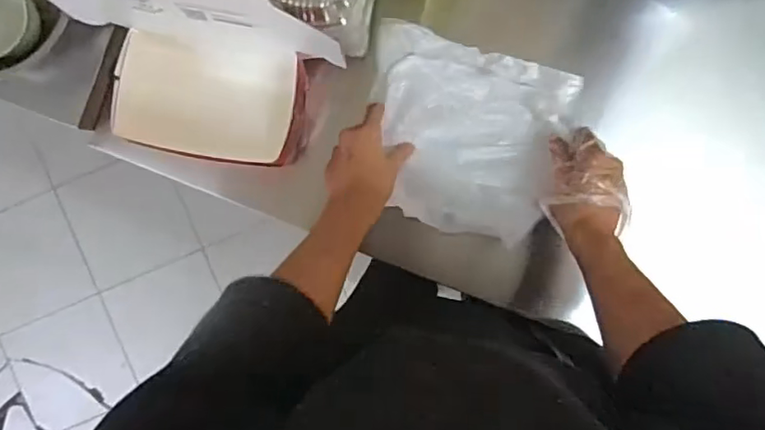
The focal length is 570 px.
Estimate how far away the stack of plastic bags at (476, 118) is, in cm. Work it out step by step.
Edges: (375, 68), (570, 129)
Actual span ≈ 23.6 cm
Apparent span = √((570 − 375)² + (129 − 68)²) = 204 px
Depth = focal length × actual span / apparent span = 570 × 23.6 / 204 = 65.9 cm
